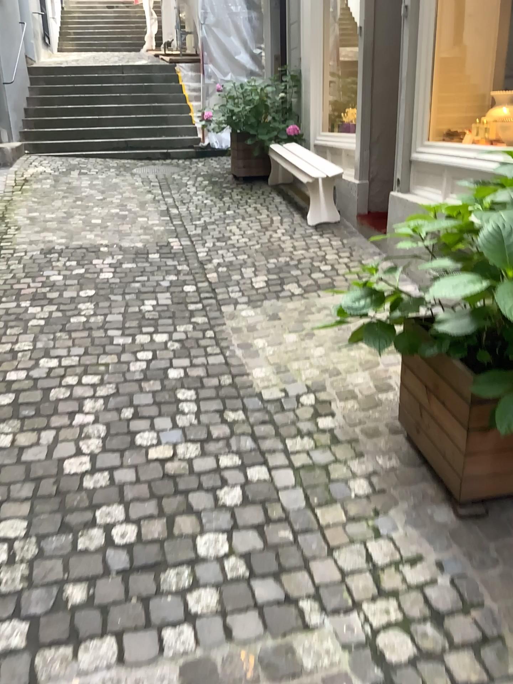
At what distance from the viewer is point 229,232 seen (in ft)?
16.3

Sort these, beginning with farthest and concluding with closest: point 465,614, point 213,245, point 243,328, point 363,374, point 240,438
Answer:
point 213,245
point 243,328
point 363,374
point 240,438
point 465,614

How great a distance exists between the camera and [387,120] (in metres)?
3.94

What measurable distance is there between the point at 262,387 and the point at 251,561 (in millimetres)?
1061

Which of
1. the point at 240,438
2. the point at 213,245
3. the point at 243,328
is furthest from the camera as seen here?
the point at 213,245

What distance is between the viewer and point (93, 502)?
2029 mm

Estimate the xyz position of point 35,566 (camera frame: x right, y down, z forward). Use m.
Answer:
(-0.68, 0.71, 1.76)

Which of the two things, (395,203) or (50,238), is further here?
(50,238)

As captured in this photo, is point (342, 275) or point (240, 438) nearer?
point (240, 438)

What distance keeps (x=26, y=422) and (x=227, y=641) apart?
4.36 ft

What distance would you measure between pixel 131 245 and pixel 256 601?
3384mm

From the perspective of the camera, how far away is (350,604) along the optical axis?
1694 millimetres

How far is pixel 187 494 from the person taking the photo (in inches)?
82.5

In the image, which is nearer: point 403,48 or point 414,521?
point 414,521

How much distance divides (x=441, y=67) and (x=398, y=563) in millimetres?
3166

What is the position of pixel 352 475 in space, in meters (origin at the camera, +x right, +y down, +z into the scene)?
(0.37, 0.54, 2.18)

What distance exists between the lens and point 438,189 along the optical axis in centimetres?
356

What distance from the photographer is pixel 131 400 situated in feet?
8.66

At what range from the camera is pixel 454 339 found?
1.78 m

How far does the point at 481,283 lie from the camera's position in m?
1.41

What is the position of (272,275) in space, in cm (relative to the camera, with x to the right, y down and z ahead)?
(12, -42, 405)

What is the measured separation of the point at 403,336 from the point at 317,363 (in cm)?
93

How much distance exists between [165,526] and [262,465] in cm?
48
